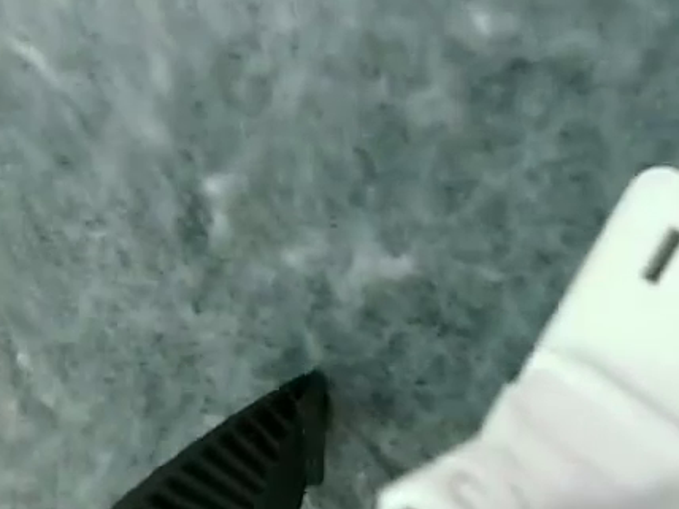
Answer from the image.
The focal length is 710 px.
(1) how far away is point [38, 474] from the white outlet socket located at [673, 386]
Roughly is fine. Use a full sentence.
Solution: The 3D distance between the white outlet socket located at [673, 386] and point [38, 474] comes to 11cm.
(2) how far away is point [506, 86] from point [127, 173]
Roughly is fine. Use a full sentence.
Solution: The 3D distance between point [127, 173] and point [506, 86] comes to 6cm.
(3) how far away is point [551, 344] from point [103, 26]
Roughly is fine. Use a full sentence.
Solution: The 3D distance between point [103, 26] and point [551, 344] comes to 8cm.
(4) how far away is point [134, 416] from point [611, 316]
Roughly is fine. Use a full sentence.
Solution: The 3D distance between point [611, 316] and point [134, 416] comes to 8cm.
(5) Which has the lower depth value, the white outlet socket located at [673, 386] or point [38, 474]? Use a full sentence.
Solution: When the white outlet socket located at [673, 386] and point [38, 474] are compared by distance to the camera, the closer is the white outlet socket located at [673, 386].
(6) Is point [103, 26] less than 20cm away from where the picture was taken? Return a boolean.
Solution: True
